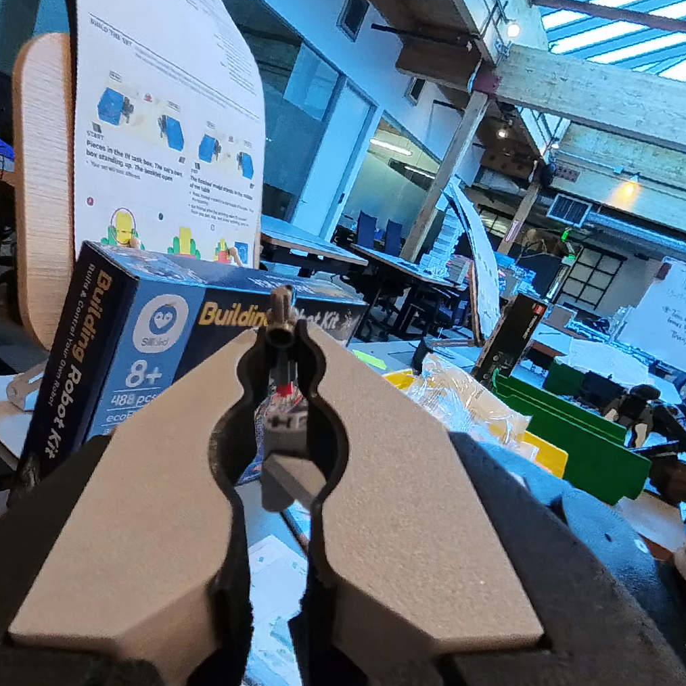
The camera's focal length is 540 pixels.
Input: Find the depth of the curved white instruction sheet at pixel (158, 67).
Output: 46.8 cm
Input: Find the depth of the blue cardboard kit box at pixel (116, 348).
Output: 33.4 cm
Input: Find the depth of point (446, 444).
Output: 9.5 cm
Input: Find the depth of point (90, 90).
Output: 39.9 cm
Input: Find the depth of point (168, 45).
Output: 48.0 cm
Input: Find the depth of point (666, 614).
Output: 18.8 cm
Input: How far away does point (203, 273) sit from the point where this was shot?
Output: 39.7 cm
